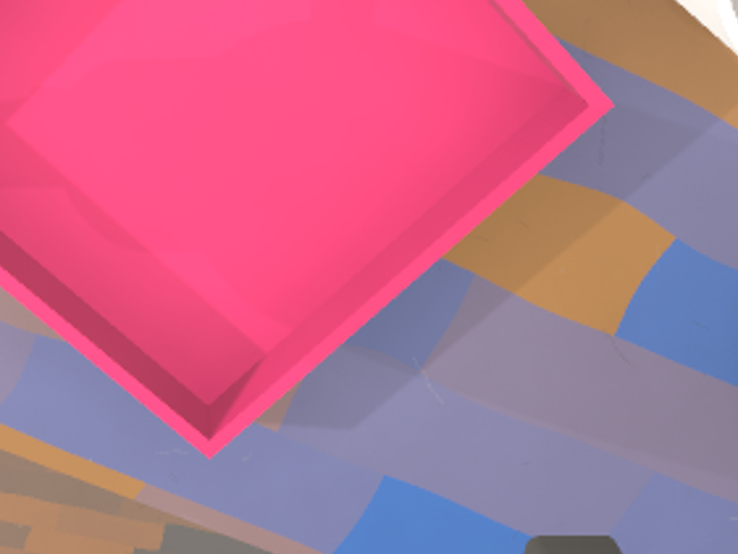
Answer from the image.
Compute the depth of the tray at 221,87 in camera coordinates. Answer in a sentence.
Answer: By my estimate, the tray at 221,87 is 32.2cm from the camera.
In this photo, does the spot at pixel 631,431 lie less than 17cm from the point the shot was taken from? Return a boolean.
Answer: false
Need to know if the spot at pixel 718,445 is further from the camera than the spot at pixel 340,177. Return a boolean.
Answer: true
